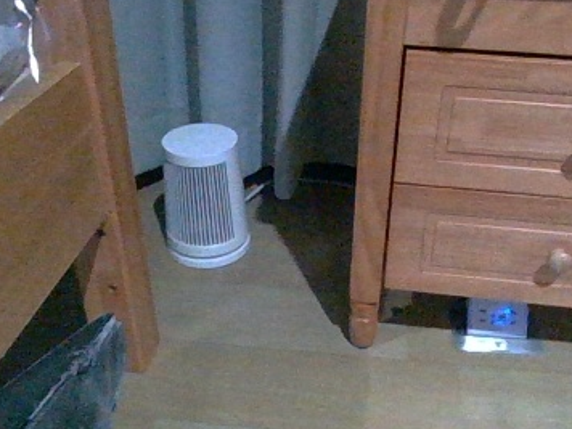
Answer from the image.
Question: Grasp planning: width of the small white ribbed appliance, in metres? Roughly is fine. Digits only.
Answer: 0.11

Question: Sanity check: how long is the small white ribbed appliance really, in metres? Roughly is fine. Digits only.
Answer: 0.22

